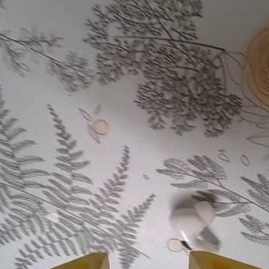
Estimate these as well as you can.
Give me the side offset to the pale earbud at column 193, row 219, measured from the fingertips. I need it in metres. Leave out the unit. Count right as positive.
0.024
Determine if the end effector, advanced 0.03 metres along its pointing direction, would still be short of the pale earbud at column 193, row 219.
yes
